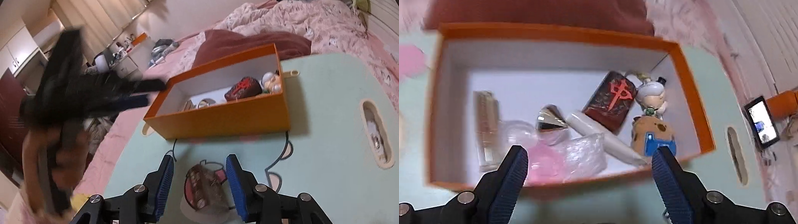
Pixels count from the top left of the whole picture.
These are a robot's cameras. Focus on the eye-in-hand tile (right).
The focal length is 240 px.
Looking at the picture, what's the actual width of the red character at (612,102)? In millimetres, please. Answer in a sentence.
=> The breadth of the red character at (612,102) is about 39 millimeters.
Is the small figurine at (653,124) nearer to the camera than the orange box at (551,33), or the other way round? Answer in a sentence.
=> Of the orange box at (551,33) and the small figurine at (653,124), the lower depth value goes to the orange box.
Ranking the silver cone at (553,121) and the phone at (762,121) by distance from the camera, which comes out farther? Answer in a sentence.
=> When the silver cone at (553,121) and the phone at (762,121) are compared by camera distance, the farther is the phone.
